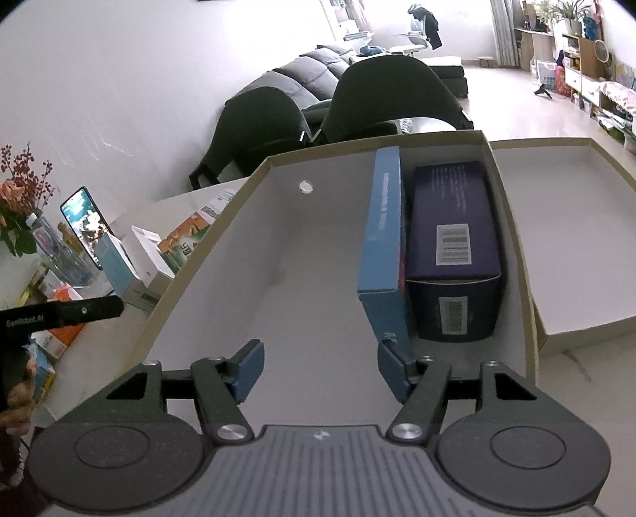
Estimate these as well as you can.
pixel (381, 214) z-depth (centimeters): 20.5
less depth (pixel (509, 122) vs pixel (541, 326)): pixel (541, 326)
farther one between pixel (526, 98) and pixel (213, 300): pixel (526, 98)
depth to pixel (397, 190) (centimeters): 21.8
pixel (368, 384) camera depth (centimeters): 22.0
